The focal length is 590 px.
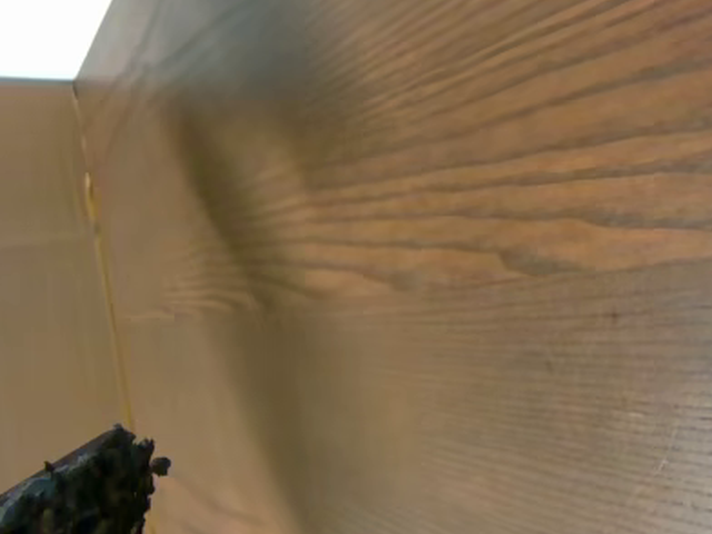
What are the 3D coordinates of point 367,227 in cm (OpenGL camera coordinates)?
(0.7, 2.1, -31.5)

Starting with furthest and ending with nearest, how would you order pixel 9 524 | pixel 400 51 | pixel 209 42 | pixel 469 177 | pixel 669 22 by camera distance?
pixel 209 42 → pixel 400 51 → pixel 469 177 → pixel 669 22 → pixel 9 524

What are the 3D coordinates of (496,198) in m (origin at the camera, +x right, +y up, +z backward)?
(0.058, 0.028, -0.235)

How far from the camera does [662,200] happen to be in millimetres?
177

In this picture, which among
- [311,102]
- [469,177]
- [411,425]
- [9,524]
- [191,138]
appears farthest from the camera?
[191,138]

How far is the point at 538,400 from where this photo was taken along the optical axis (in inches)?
9.19

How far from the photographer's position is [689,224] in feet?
0.561

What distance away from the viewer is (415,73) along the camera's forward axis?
10.42 inches

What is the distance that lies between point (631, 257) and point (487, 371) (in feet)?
0.295

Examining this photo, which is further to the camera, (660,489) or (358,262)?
(358,262)

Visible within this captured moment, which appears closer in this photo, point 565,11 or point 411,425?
point 565,11

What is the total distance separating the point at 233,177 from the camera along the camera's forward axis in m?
0.450

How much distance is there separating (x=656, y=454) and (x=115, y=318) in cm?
79.4

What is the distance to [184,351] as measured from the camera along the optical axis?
0.619m

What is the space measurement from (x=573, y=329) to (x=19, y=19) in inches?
27.56

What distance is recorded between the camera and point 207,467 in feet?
2.013

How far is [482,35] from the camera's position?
22.8 centimetres

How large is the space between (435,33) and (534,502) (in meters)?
0.205

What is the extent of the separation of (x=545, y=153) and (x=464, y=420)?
5.19 inches

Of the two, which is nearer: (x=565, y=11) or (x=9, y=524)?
(x=9, y=524)

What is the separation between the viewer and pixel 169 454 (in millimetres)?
726

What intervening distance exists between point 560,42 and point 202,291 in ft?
1.367

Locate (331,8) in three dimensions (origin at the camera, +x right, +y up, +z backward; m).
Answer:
(-0.012, 0.138, -0.312)
